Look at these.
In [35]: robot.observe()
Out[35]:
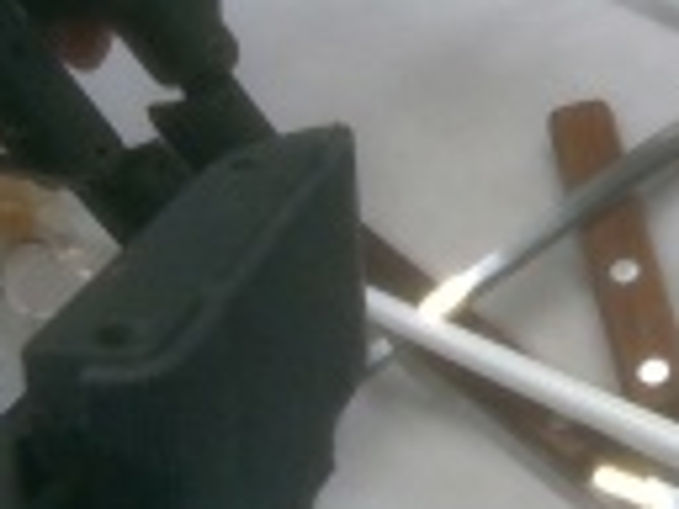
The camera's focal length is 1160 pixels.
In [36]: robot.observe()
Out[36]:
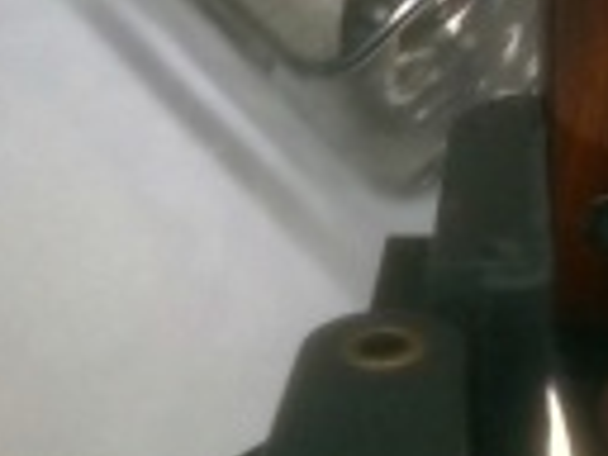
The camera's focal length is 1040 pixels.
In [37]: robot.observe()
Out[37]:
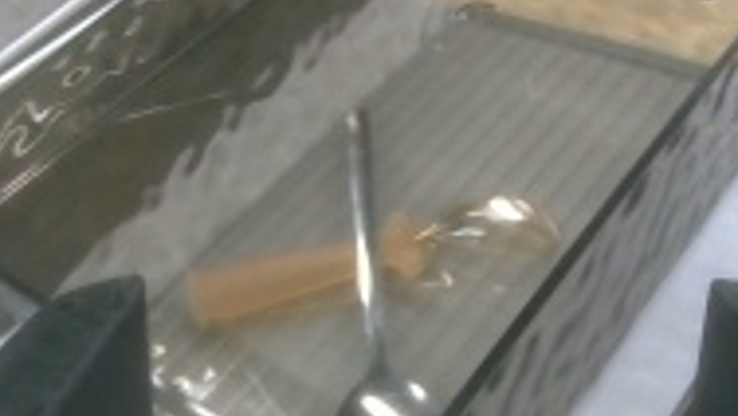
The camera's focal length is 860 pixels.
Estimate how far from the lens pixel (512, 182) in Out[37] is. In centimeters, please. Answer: Roughly 32.6 cm from the viewpoint.
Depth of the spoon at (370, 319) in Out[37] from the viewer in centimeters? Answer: 27.4 cm.
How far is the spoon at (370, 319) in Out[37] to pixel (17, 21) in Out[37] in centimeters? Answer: approx 28.3 cm
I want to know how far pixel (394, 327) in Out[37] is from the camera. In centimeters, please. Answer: 28.4 cm.
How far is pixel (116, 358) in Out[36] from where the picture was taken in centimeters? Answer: Roughly 26.7 cm from the viewpoint.
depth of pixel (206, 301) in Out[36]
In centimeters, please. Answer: Looks like 26.5 cm.
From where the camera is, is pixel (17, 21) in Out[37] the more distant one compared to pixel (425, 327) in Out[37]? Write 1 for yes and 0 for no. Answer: 1
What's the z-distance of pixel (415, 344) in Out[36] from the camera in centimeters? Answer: Pixel (415, 344) in Out[36] sits about 7.1 cm away.
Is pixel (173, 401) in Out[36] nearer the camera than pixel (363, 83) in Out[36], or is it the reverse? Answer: Should be pixel (363, 83) in Out[36].
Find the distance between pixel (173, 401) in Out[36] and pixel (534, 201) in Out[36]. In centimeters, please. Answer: About 19.2 cm apart.
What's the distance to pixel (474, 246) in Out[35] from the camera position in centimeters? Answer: Depth: 27.3 cm.
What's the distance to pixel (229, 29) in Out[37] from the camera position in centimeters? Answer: Estimated at 29.8 cm.
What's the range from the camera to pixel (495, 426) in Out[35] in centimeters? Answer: I'd say 23.6 cm.
